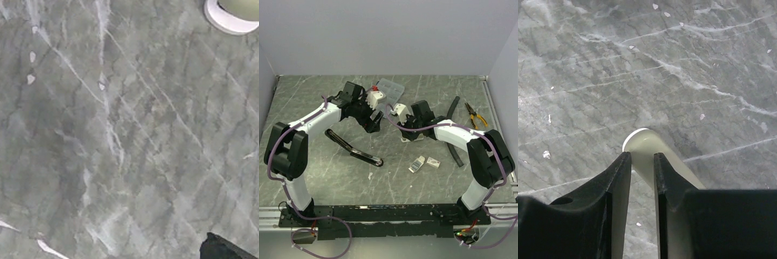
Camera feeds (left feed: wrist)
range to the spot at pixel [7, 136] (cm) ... 23.4
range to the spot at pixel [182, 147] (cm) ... 25.4
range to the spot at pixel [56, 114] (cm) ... 24.0
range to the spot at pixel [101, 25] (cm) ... 24.6
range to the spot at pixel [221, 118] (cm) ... 25.8
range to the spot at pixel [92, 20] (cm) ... 24.5
